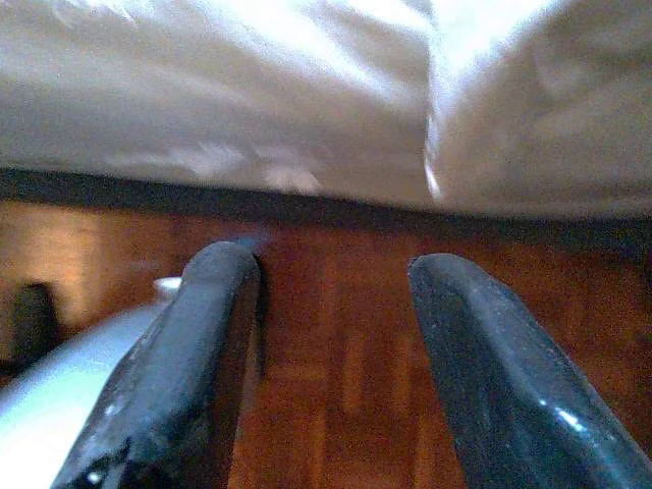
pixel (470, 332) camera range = 0.070 metres
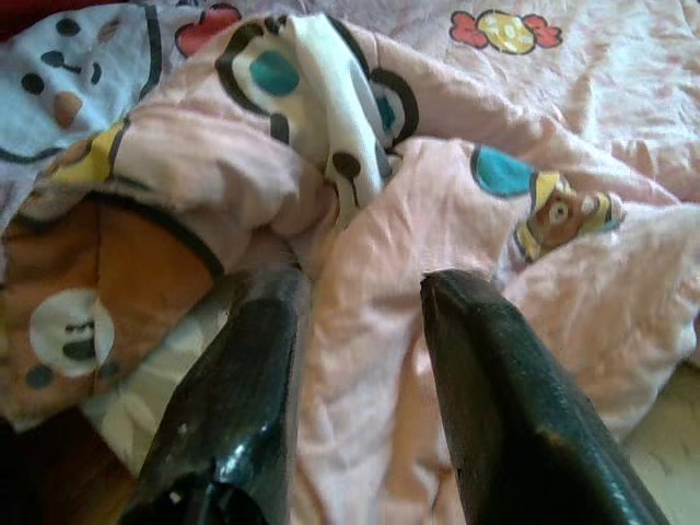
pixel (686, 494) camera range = 0.258 metres
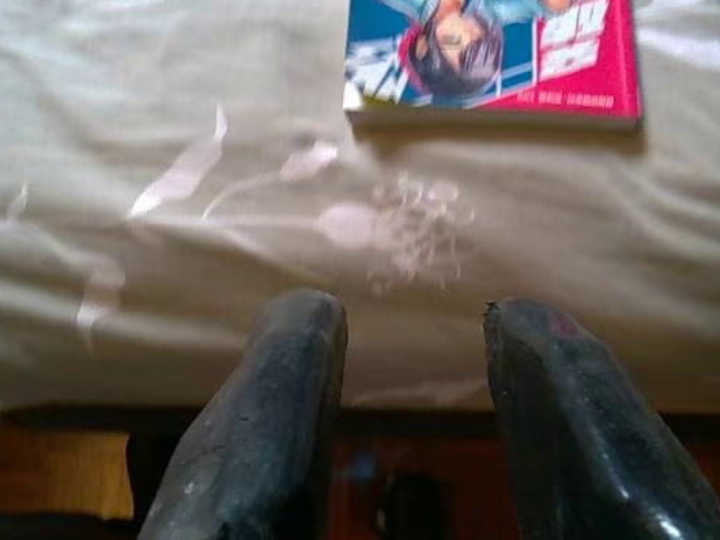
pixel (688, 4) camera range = 0.273 metres
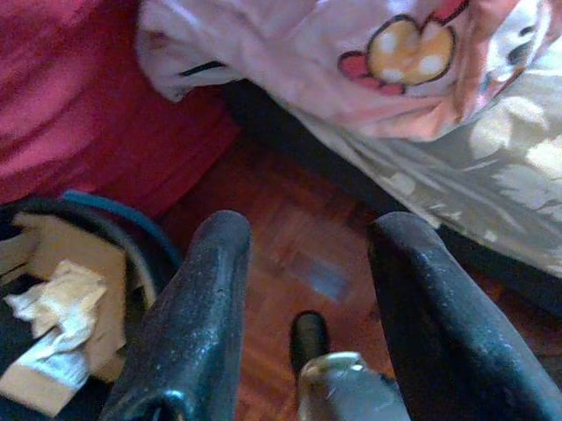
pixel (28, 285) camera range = 0.507 metres
